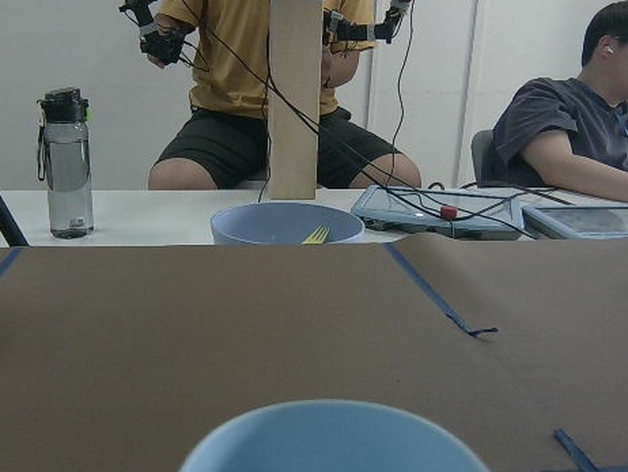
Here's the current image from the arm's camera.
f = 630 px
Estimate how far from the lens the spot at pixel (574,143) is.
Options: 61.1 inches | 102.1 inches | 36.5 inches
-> 61.1 inches
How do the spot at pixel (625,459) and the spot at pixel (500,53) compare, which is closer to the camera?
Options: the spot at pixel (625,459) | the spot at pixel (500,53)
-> the spot at pixel (625,459)
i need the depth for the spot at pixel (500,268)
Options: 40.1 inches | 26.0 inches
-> 26.0 inches
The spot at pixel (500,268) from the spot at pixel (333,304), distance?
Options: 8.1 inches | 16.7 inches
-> 8.1 inches
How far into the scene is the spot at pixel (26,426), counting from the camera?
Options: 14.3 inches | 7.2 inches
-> 14.3 inches
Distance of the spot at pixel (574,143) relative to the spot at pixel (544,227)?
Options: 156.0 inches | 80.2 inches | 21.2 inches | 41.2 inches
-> 21.2 inches
